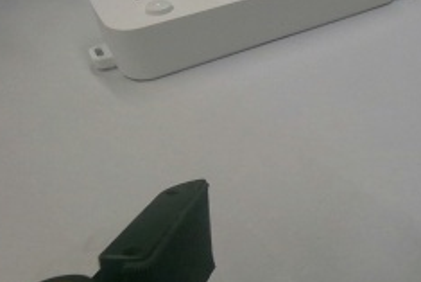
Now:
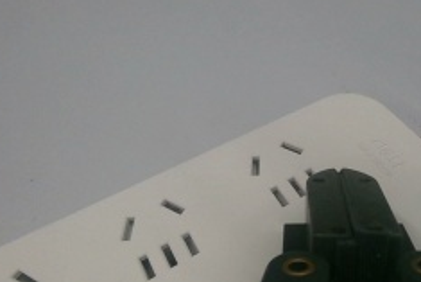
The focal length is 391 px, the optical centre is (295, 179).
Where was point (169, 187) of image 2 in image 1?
out of view
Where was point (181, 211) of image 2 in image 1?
out of view
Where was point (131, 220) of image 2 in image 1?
out of view
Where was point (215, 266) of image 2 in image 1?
out of view
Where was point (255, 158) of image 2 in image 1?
out of view
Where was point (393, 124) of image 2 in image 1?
out of view
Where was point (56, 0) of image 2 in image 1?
out of view
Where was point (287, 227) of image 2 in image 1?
out of view
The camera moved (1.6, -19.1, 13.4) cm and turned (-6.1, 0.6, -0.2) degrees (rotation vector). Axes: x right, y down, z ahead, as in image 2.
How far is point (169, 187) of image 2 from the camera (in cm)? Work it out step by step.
Match in image 1: out of view, so can't triangulate
Depth ≈ 12.0 cm
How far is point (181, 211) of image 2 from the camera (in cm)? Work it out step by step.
Match in image 1: out of view, so can't triangulate
Depth ≈ 11.5 cm
